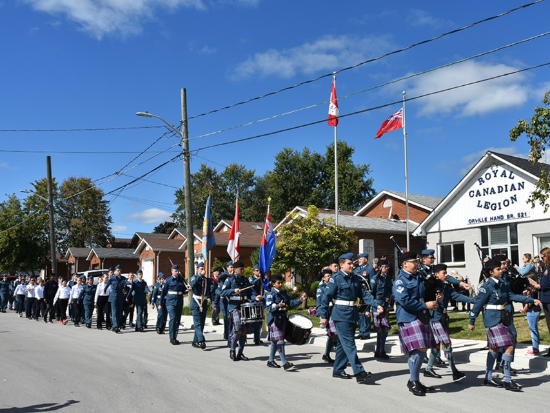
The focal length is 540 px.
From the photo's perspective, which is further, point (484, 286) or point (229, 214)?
point (229, 214)

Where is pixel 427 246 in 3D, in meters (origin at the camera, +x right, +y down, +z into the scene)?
(6.60, 1.75, 23.22)

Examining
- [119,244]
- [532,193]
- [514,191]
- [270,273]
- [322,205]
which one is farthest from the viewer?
[119,244]

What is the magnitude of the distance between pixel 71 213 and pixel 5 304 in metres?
43.6

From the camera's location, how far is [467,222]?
70.4 ft

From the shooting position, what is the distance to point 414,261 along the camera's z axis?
811 cm

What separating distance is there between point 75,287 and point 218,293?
979cm

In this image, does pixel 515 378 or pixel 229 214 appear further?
pixel 229 214

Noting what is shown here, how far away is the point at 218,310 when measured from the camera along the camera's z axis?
56.9 ft

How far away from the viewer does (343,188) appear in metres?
57.6

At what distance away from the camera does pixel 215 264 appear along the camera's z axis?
3611 cm

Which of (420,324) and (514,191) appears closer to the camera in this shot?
(420,324)

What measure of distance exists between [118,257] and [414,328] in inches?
1974

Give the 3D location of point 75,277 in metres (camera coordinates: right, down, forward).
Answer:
(-7.61, 2.69, 20.73)

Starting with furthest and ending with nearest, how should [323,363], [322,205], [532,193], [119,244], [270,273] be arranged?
[119,244] > [322,205] > [270,273] > [532,193] > [323,363]

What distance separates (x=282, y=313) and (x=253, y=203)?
199ft

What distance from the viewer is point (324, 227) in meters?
21.6

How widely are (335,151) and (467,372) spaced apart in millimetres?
14985

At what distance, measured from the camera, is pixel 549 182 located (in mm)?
13844

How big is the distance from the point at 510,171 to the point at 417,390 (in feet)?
49.0

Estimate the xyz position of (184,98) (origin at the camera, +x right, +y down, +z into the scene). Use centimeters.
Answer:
(-356, -424, 2123)

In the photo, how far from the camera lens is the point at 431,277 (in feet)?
28.6

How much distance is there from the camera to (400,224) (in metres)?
30.1
